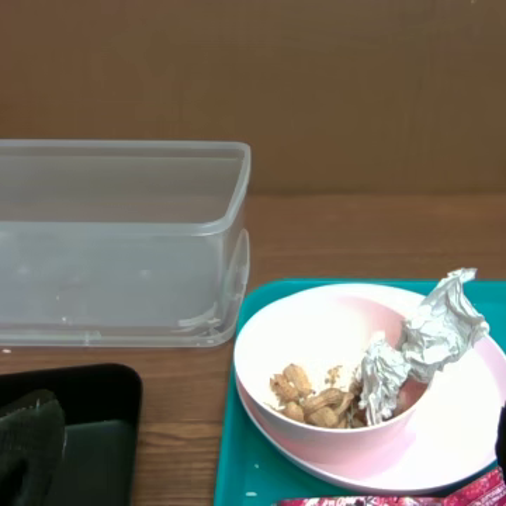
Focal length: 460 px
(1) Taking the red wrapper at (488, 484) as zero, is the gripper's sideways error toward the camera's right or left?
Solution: Left
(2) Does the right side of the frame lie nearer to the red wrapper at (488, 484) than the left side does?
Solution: Yes
